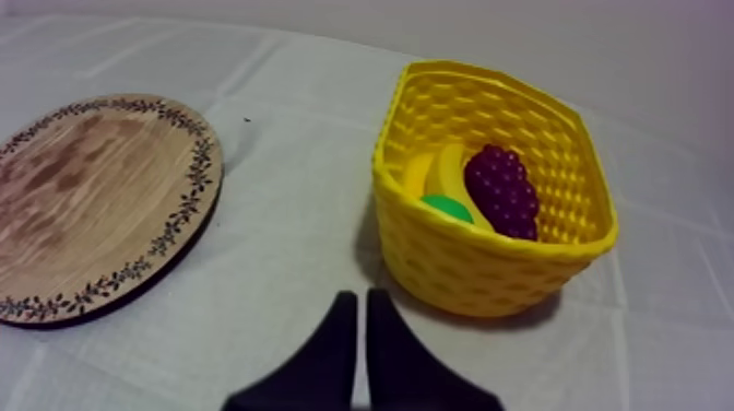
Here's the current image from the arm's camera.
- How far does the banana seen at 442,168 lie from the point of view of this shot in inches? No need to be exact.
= 15
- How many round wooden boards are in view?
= There is one round wooden board in view.
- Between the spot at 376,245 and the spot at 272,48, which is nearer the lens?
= spot at 376,245
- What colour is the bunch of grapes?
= The bunch of grapes is purple.
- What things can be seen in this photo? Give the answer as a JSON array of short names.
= ["round wooden board", "basket", "toy banana", "toy bunch of grapes", "green object", "cloth", "gripper fingers"]
